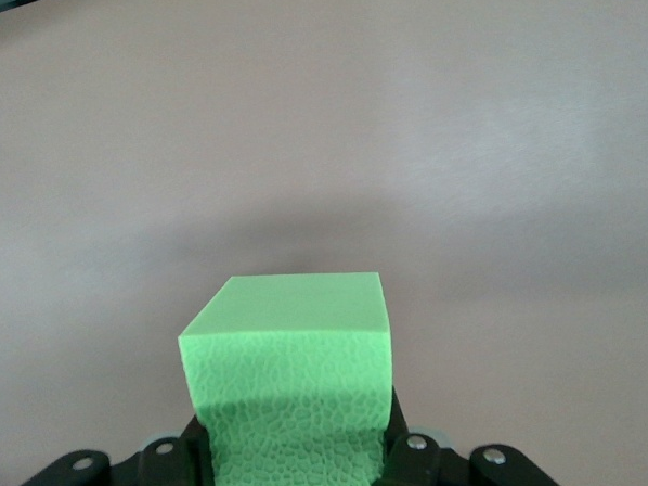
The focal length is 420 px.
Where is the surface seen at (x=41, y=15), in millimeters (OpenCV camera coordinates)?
(-223, -180, 335)

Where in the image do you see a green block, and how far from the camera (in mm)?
[290,399], 121 mm

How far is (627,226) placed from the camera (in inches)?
11.44

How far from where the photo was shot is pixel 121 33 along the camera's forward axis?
327mm

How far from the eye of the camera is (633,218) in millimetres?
290

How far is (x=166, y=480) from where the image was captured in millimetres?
96

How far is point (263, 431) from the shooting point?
0.404 feet

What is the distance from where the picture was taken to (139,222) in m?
0.343

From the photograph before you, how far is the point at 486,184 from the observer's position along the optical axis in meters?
0.301

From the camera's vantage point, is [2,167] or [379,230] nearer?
[379,230]

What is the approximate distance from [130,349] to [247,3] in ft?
0.960

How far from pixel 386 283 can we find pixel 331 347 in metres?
0.207

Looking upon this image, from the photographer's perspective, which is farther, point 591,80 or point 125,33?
point 125,33

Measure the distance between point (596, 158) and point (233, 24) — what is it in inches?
11.00

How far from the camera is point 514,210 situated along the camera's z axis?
0.301 metres

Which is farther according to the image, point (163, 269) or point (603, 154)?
point (163, 269)

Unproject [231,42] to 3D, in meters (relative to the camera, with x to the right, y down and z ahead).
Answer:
(-0.069, -0.150, 0.316)

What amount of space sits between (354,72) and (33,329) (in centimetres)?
34.9
